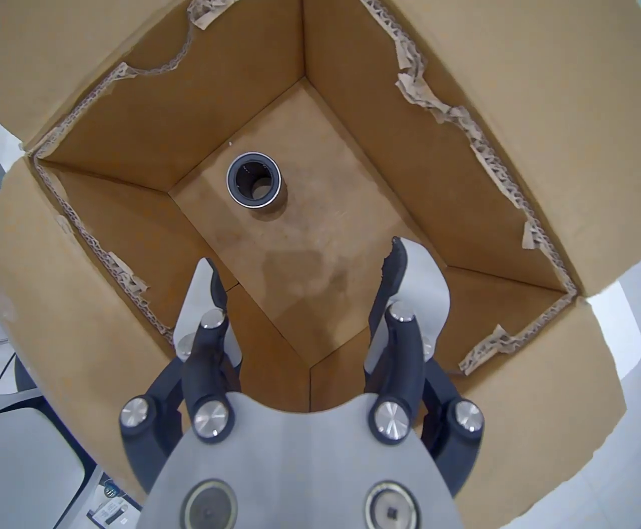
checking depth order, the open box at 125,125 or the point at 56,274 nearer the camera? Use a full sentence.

Out of the open box at 125,125 and the point at 56,274, closest to the camera is the point at 56,274.

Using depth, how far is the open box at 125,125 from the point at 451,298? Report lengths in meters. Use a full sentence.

As the crow flies, the open box at 125,125 to the point at 451,298 is 0.316 m.

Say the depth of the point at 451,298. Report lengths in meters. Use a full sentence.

From the viewpoint of this photo, the point at 451,298 is 0.230 m away.

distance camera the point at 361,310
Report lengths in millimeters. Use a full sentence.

From the lens, the point at 361,310 is about 298 mm away.

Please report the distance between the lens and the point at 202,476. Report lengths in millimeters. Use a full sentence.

From the lens, the point at 202,476 is about 48 mm away.

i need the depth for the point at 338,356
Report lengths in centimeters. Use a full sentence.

Along the camera's viewing axis, the point at 338,356 is 28.7 cm out.

